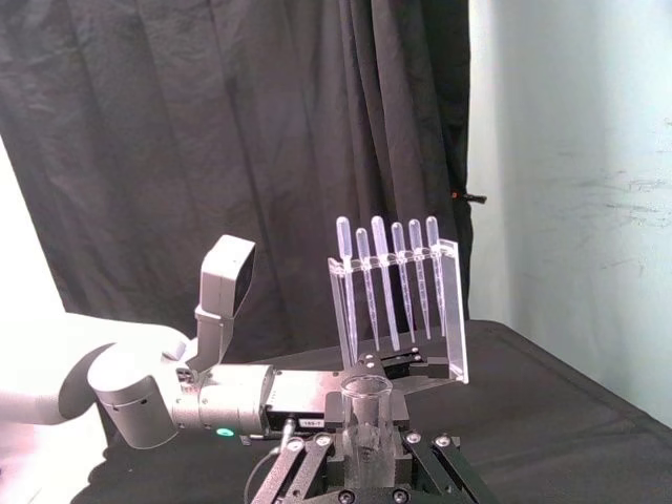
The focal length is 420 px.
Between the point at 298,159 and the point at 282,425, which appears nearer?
the point at 282,425

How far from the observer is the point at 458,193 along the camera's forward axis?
1.10 metres

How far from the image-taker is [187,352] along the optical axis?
32.5cm

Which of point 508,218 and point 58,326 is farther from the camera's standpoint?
point 508,218

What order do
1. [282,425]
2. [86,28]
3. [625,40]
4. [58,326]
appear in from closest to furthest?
[282,425] → [58,326] → [625,40] → [86,28]

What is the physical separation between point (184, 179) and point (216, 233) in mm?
170

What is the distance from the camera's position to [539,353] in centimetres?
60.5

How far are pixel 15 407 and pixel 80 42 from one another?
3.419 feet

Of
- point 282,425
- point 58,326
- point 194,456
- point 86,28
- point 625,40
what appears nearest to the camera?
point 282,425

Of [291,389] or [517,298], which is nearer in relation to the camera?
[291,389]

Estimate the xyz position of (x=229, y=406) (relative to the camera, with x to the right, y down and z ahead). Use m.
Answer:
(-0.088, 0.117, 0.326)

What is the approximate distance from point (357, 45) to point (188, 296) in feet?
2.59

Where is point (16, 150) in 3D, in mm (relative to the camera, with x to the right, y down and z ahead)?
(-845, -282, 1068)

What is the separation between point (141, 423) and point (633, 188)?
827 mm

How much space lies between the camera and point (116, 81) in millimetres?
1061

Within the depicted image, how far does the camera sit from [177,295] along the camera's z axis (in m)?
1.17

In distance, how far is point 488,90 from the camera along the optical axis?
1.13 m

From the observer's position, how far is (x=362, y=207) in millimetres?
1003

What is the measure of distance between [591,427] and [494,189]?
2.889 feet

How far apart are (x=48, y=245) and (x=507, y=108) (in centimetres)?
127.5

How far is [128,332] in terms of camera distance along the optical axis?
38.1 centimetres

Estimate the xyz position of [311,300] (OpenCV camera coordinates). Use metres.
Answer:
(-0.084, 0.122, 1.202)

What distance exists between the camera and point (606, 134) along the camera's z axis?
76.4 cm
